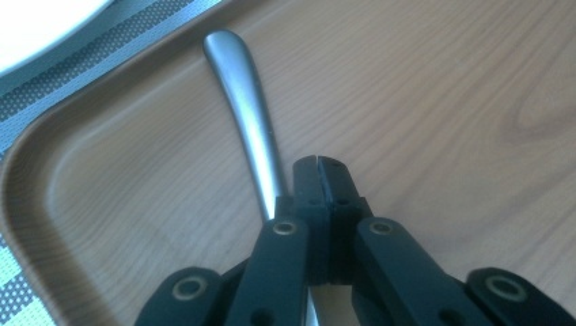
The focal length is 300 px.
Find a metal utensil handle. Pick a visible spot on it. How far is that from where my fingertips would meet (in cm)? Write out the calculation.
Where the fingertips would meet: at (313, 182), depth ≈ 11.4 cm
Metal utensil handle: at (245, 109), depth ≈ 11.9 cm
Forward = object depth - fingertip depth = 11.9 - 11.4 = 0.5 cm
Right of the fingertips ≈ -2.7 cm
Down from the fingertips ≈ -2.9 cm
Straight-line distance = √(forward² + right² + down²) = √(0.5² + (-2.7)² + (-2.9)²) = 4.0 cm
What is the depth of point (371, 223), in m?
0.073
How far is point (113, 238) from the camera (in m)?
0.107
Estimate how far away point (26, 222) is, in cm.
10.0
